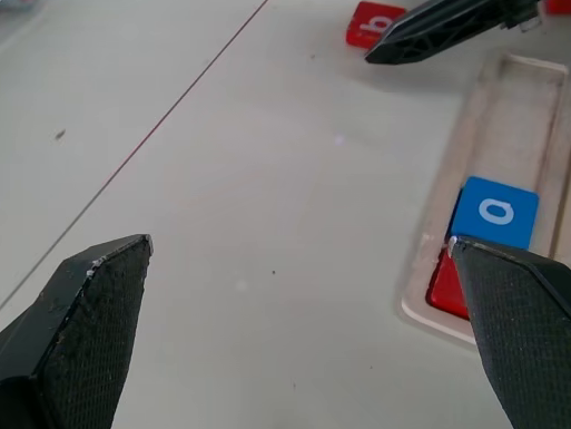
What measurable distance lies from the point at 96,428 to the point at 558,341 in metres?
0.074

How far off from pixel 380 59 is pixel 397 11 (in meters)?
0.043

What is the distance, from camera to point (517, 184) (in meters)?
0.207

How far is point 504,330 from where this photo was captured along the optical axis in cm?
8.2

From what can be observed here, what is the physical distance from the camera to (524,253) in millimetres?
84

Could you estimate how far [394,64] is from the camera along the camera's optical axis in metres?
0.251

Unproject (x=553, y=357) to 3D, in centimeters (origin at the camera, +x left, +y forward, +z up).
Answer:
(-4.2, 6.9, -2.2)

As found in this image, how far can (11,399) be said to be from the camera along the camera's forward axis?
0.176 ft

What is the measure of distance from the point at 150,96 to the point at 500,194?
0.196 meters

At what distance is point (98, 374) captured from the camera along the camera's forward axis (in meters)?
0.069

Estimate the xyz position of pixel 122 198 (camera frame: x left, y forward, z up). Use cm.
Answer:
(8.5, 22.4, 0.8)

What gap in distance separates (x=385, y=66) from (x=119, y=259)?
0.218 m

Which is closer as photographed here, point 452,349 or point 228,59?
point 452,349

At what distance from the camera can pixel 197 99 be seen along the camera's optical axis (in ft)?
0.847

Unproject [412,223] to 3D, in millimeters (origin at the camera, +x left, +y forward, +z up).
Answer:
(-58, 203, -4)

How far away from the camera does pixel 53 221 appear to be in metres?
0.217

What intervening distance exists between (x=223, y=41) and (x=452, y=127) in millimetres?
151

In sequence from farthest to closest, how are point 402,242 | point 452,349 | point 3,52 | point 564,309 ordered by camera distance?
point 3,52 → point 402,242 → point 452,349 → point 564,309

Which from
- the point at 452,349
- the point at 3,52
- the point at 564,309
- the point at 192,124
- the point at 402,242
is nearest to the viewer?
the point at 564,309

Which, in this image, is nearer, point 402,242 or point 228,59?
point 402,242

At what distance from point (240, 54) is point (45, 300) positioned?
0.783ft

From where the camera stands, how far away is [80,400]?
64mm

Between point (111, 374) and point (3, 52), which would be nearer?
point (111, 374)
